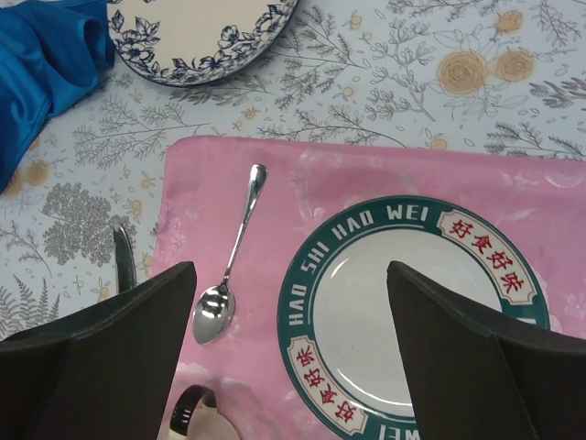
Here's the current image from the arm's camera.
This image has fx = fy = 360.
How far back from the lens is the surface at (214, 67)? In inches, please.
13.7 inches.

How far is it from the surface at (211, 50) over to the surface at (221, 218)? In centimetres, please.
16.9 centimetres.

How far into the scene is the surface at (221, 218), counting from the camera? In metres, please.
0.341 metres.

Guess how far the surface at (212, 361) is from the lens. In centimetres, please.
32.8 centimetres.

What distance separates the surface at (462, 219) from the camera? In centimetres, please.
27.3 centimetres.

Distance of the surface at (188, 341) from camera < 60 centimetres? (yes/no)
Yes.

